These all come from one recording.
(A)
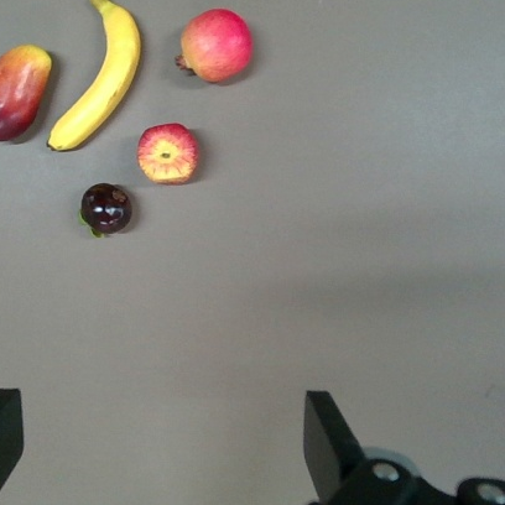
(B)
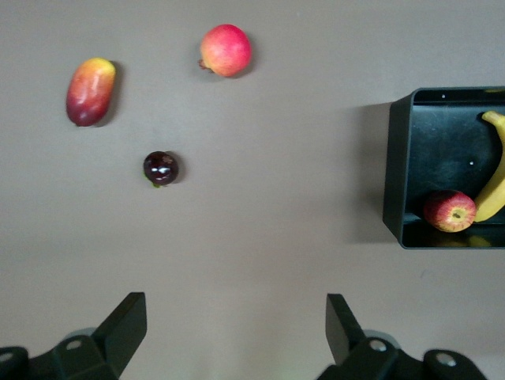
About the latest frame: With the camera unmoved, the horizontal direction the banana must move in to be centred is left.
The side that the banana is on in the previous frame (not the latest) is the left.
